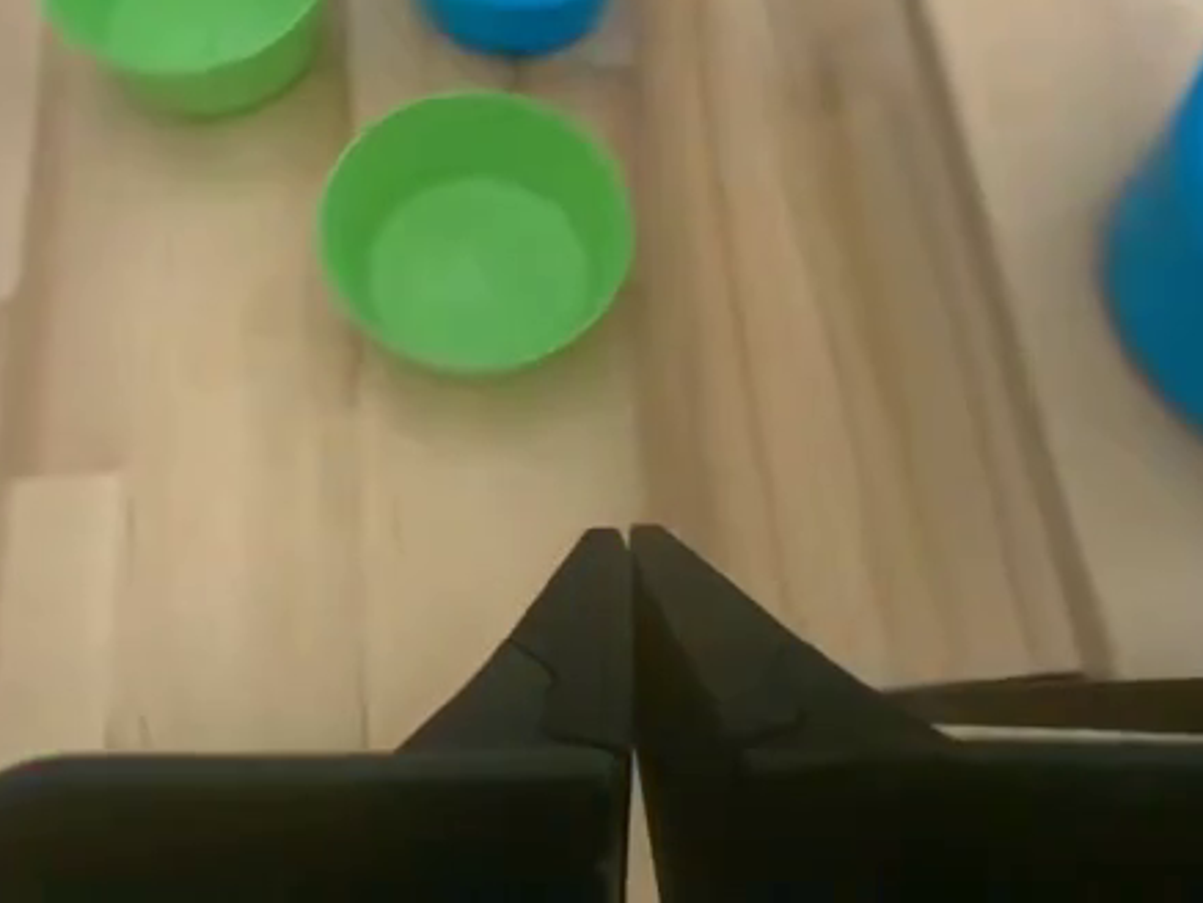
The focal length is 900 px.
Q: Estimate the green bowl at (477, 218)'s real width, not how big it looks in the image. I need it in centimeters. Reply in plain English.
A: The true width of the green bowl at (477, 218) is 12.0 centimetres.
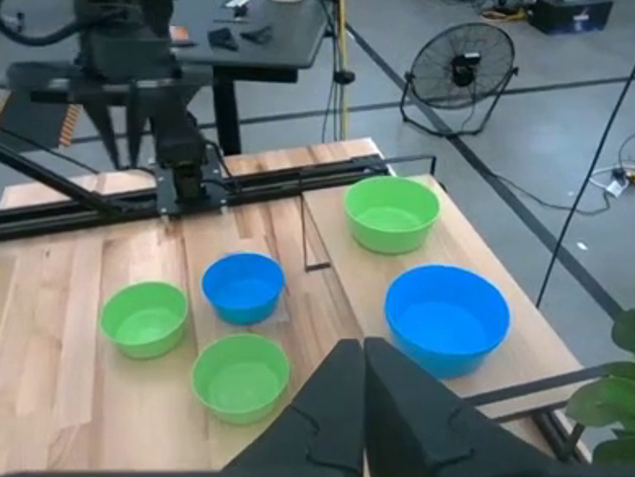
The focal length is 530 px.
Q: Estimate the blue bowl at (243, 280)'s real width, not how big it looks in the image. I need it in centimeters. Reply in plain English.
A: The true width of the blue bowl at (243, 280) is 11.2 centimetres.
